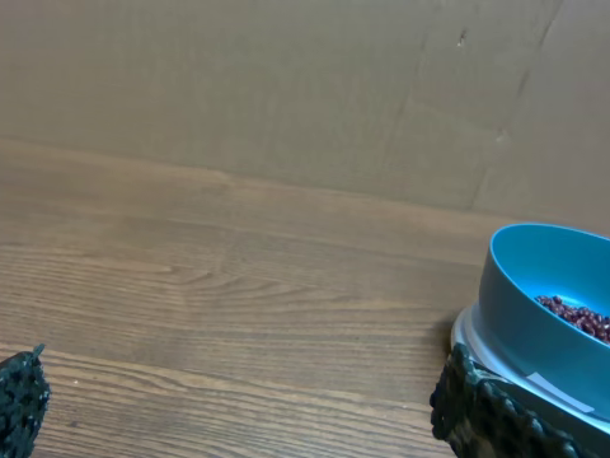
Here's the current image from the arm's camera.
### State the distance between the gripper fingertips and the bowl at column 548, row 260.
371 mm

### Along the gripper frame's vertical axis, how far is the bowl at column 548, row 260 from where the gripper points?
down: 108 mm

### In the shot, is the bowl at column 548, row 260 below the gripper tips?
no

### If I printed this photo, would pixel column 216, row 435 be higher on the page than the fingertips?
no

